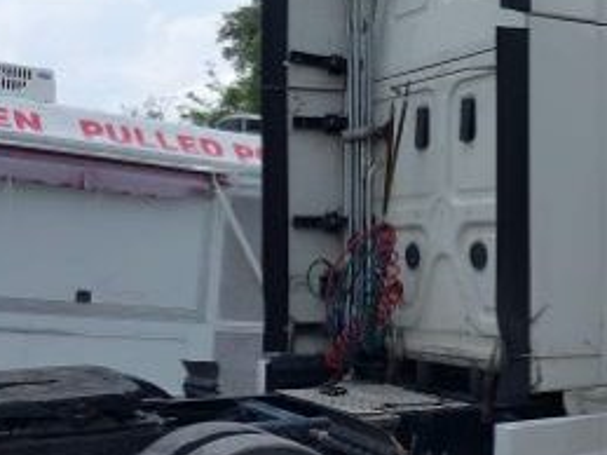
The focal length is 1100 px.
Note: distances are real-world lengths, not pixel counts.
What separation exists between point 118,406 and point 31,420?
37 centimetres

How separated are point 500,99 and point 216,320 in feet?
15.1

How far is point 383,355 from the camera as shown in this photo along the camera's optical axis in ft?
19.9

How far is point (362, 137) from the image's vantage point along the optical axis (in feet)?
20.5

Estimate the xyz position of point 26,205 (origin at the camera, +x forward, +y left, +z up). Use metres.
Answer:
(8.31, 2.06, 0.17)

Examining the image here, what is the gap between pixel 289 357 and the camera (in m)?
6.17

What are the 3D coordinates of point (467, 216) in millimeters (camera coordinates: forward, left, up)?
(5471, -823, 54)

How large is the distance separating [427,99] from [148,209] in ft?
11.6

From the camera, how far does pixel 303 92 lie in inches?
249

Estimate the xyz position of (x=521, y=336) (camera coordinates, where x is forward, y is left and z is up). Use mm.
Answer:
(4913, -982, -489)

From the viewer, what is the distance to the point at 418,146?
588cm

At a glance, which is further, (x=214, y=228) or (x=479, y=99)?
(x=214, y=228)

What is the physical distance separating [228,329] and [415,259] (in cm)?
351

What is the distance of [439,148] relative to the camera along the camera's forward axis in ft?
18.8

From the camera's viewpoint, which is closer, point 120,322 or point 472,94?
point 472,94

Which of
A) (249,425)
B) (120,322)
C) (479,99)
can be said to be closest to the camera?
(249,425)

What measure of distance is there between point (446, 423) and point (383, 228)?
51.7 inches

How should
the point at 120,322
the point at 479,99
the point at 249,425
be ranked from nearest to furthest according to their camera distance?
1. the point at 249,425
2. the point at 479,99
3. the point at 120,322

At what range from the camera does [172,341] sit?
8835 millimetres

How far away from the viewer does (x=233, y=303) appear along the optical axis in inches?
358

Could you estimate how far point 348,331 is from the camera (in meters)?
6.22

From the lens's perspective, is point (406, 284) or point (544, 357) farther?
point (406, 284)

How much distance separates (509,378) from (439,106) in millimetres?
1568
